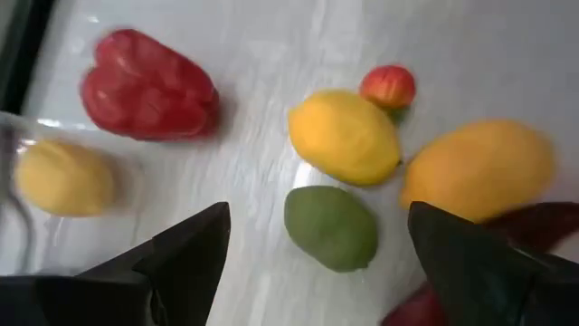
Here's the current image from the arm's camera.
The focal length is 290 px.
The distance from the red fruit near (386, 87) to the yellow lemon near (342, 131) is 4.3 centimetres.
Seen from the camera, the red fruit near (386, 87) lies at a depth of 17.2 centimetres.
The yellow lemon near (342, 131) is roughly 6.6 centimetres across.
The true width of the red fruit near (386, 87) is 3.2 centimetres.
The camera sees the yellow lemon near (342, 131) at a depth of 15.7 centimetres.
